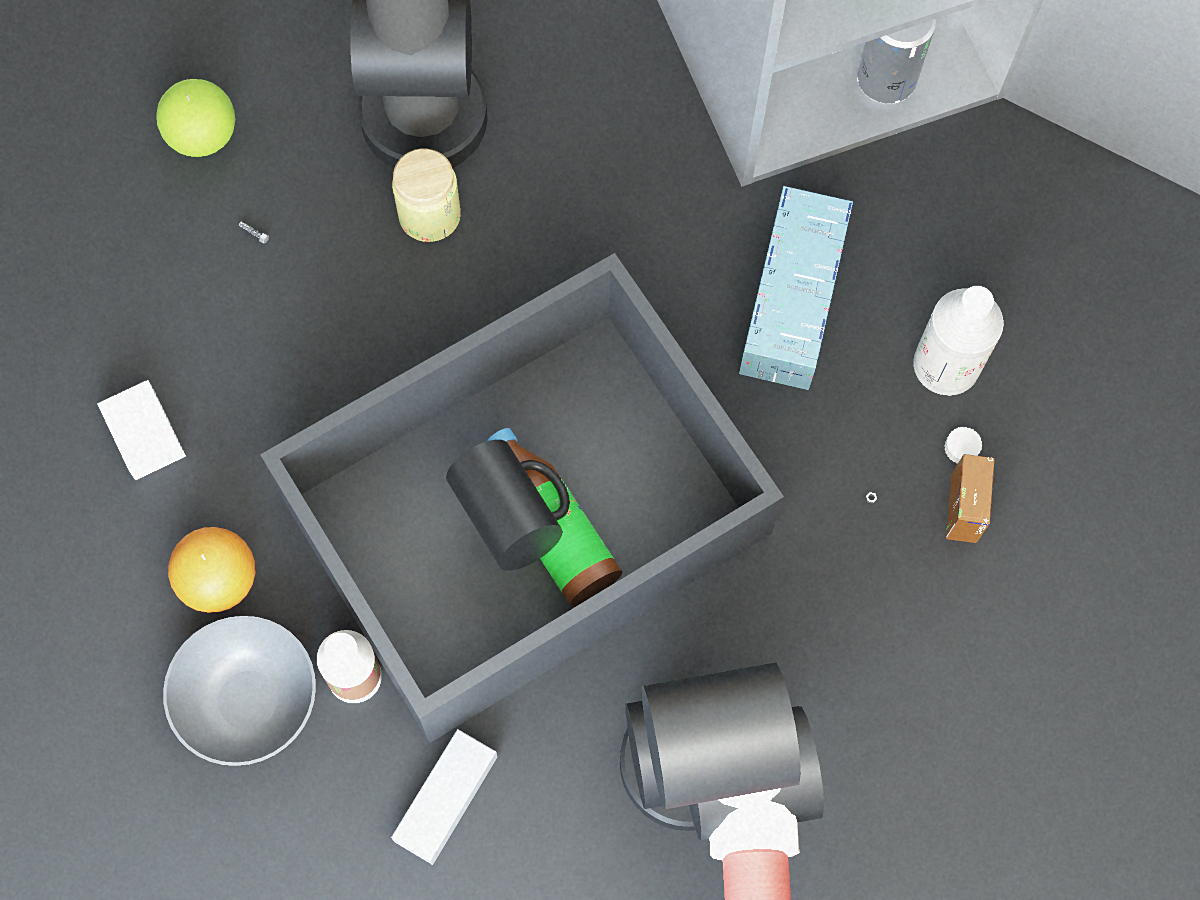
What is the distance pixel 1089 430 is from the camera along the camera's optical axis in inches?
76.26

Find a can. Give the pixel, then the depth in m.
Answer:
[894, 63], 1.966 m

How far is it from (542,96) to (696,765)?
900 mm

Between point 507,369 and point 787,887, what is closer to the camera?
point 787,887

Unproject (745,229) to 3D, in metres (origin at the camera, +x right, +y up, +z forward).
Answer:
(0.155, 0.236, 2.009)

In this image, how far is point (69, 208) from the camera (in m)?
2.01

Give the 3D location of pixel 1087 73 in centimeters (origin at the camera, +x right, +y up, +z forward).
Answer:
(50.5, 39.0, 194.7)

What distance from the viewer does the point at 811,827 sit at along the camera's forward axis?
1.80 meters

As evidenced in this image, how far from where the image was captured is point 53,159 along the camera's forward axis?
2.03 metres

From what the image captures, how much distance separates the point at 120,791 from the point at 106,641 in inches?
5.89

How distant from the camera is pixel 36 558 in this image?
188.0 cm

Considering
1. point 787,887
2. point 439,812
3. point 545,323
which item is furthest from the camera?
point 545,323

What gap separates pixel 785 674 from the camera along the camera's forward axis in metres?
1.85

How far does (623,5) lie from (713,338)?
1.355 feet

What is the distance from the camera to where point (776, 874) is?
1569mm

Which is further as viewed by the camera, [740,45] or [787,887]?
[740,45]

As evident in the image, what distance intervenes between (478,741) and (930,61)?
895 millimetres

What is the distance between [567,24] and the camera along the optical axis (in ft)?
6.86
